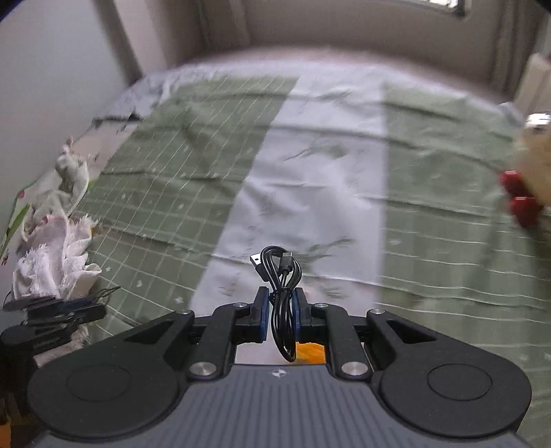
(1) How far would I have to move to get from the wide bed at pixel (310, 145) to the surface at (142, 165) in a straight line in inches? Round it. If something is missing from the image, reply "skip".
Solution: 18 inches
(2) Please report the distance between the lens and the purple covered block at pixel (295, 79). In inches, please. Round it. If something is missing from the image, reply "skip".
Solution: skip
